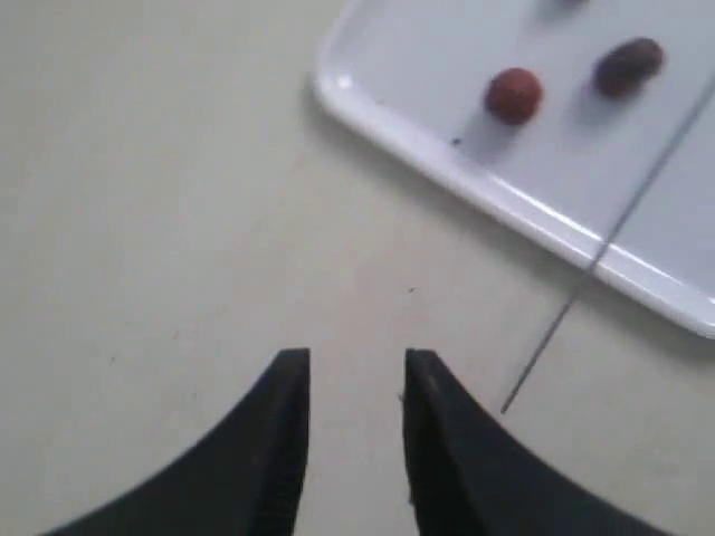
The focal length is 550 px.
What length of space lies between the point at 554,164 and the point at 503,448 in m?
0.20

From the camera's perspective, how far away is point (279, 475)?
0.08 metres

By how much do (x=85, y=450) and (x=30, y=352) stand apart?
0.07m

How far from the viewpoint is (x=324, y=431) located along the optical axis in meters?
0.28

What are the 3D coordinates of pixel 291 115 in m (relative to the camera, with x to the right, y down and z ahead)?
(-0.035, -0.070, 0.303)

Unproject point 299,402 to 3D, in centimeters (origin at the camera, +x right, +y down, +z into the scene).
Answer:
(-1.0, 3.0, 10.4)

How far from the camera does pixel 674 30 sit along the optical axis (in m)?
0.25

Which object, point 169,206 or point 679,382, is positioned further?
point 169,206

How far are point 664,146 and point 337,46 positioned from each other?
0.541ft

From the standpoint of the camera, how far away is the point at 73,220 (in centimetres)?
34.1

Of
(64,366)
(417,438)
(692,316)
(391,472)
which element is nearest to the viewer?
(417,438)

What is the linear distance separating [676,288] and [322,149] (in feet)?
0.59

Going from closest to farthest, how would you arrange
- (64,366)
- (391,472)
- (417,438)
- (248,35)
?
1. (417,438)
2. (391,472)
3. (248,35)
4. (64,366)

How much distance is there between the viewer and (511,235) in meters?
0.26

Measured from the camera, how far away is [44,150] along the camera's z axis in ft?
1.16

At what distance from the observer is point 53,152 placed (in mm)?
350

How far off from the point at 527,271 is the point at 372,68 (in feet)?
0.43

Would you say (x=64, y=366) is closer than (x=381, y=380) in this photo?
No

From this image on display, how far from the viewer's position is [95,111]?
1.124 feet

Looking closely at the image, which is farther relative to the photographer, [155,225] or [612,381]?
[155,225]

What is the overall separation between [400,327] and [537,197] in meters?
0.09

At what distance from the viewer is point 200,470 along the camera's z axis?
0.07 m

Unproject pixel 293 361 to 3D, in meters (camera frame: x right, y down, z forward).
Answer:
(-0.012, 0.023, 0.106)
